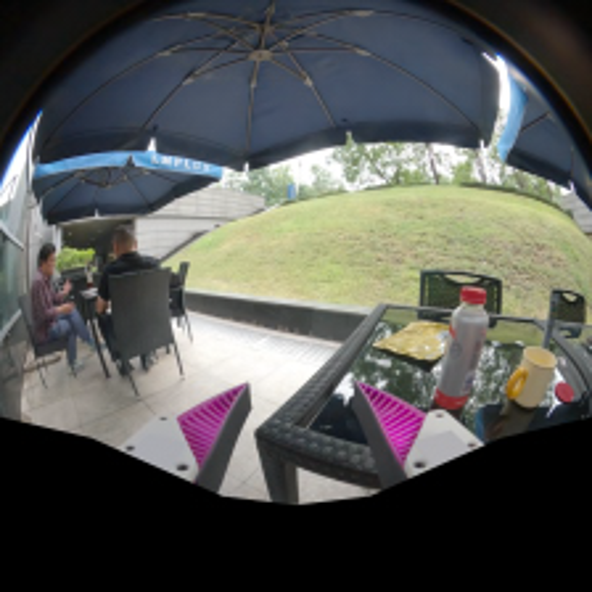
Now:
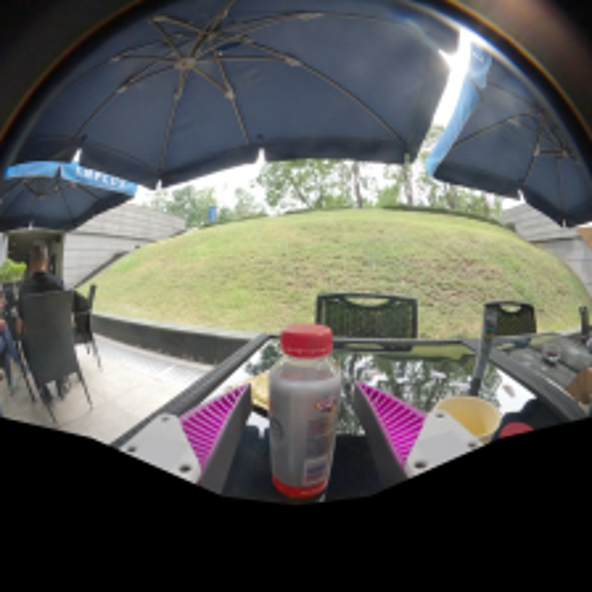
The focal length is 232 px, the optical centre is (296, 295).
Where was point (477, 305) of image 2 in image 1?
[546, 291]
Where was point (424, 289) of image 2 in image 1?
[502, 271]
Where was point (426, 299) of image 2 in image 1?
[505, 282]
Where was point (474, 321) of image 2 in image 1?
[543, 307]
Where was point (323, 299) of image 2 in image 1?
[426, 276]
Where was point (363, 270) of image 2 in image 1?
[448, 249]
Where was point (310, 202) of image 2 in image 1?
[388, 177]
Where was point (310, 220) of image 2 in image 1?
[392, 196]
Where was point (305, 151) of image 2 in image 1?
[390, 135]
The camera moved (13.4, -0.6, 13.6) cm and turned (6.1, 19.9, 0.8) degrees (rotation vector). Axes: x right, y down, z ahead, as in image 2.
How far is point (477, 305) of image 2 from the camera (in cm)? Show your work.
Match in image 1: (546, 291)
Lens distortion: too large to triangulate
Depth by eye ≈ 274.5 cm
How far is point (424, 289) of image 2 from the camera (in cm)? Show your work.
Match in image 1: (502, 271)
Lens distortion: too large to triangulate
Depth by eye ≈ 315.2 cm
